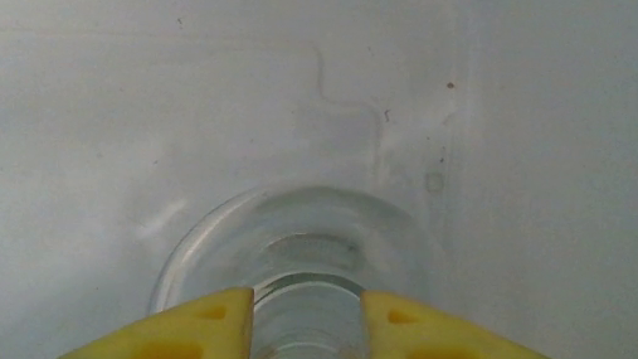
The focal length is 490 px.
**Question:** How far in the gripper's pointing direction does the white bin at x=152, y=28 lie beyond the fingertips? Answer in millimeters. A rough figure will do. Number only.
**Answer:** 95

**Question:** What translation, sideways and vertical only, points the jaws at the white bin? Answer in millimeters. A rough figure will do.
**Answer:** 52 left / 31 up

